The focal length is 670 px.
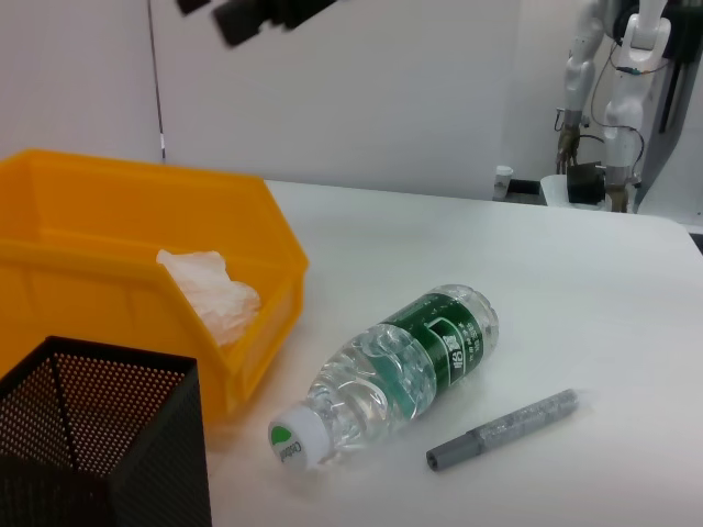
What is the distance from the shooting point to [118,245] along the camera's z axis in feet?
1.637

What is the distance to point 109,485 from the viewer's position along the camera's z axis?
22.6cm

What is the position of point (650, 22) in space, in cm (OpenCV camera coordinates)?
(76.0, -60.4, 167.3)

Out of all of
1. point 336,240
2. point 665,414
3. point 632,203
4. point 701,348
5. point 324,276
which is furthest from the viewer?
point 632,203

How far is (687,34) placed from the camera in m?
1.787

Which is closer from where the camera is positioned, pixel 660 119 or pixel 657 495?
pixel 657 495

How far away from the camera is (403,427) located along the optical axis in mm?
419

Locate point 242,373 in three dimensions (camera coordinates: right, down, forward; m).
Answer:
(-0.057, 0.061, 0.376)

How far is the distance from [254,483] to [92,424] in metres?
0.100

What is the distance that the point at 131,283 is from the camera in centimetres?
35.2

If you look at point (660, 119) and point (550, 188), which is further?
point (550, 188)

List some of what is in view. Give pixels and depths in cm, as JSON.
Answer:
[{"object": "glue", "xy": [506, 429], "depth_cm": 40.3}, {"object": "bottle", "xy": [395, 368], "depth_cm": 38.4}, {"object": "trash can", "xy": [131, 221], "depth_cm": 48.9}, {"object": "paper ball", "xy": [214, 290], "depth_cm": 44.8}]

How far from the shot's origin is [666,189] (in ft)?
6.594

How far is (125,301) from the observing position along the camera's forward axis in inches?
14.17

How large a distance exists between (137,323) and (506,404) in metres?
0.239

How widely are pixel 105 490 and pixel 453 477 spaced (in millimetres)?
215

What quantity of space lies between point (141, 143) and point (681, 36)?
1.593 meters

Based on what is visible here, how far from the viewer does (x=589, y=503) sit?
14.48 inches
